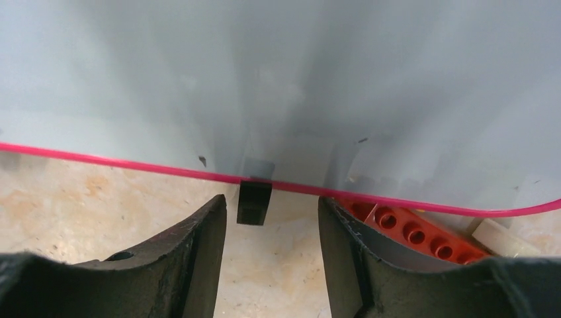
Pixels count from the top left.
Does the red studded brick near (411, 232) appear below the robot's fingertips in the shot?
Yes.

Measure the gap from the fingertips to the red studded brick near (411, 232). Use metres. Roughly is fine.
The straight-line distance between the gripper tips and the red studded brick near (411, 232) is 0.08 metres.

